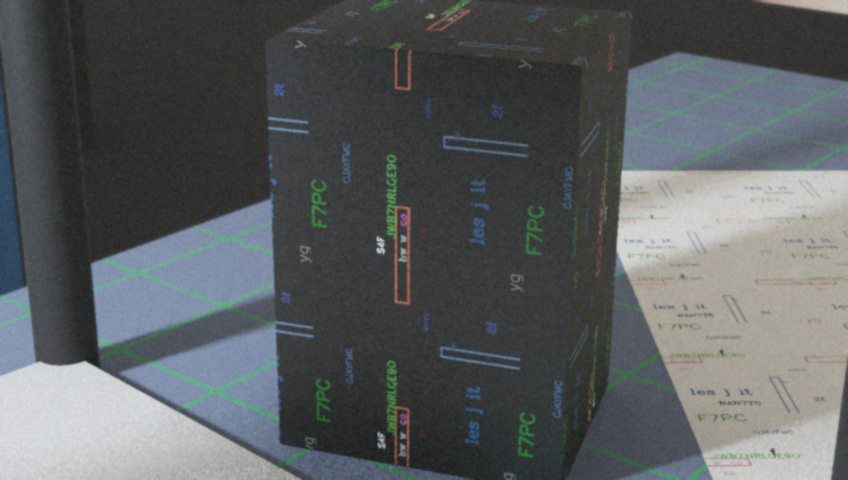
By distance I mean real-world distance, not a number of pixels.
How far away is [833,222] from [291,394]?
0.288m

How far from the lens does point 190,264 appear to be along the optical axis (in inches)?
20.72

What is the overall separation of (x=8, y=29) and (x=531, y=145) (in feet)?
0.526

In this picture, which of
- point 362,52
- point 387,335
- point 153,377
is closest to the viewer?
point 362,52

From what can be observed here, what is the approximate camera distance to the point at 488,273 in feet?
1.166

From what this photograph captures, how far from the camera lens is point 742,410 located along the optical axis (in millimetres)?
419

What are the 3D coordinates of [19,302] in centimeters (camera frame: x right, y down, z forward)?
(-14.8, 2.3, 49.1)

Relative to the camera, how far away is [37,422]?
0.394 meters

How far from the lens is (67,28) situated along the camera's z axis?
0.397 m

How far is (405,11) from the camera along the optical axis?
1.266 feet

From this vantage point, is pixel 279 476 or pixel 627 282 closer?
pixel 279 476

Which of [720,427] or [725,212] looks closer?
[720,427]

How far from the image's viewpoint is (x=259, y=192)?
3011mm

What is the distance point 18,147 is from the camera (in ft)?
1.323

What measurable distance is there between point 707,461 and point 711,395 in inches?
1.64

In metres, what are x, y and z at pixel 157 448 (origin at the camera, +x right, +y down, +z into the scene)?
(-0.075, 0.059, 0.380)

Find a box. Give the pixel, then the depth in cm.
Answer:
(446, 230), 35.5 cm

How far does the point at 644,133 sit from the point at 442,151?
366 millimetres
